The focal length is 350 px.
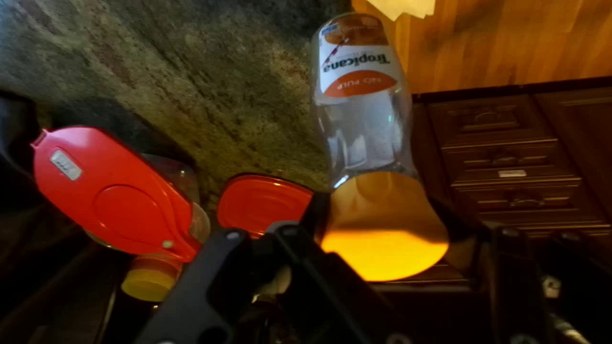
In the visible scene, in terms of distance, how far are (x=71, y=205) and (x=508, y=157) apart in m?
1.271

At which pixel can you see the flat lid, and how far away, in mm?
(263, 203), 563 mm

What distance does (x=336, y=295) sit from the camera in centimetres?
8.5

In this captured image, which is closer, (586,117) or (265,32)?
(265,32)

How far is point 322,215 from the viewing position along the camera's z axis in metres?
0.137

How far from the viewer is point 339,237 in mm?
144

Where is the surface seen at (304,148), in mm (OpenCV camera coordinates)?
(-6, -35, 482)

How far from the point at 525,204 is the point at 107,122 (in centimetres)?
115.4

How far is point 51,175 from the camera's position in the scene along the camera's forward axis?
430mm

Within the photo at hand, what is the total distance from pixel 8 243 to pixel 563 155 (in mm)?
1477

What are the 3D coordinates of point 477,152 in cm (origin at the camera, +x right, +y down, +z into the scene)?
(60.4, -7.6, 125.8)

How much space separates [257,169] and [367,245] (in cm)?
38.8

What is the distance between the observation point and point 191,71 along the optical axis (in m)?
0.403

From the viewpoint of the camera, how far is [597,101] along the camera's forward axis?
1340 millimetres

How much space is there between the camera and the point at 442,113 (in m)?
1.402

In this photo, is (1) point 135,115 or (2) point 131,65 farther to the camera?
(1) point 135,115

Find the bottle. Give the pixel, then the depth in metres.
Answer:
[363, 129], 0.166 metres

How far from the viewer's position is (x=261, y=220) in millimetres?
598

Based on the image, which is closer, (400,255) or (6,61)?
(400,255)
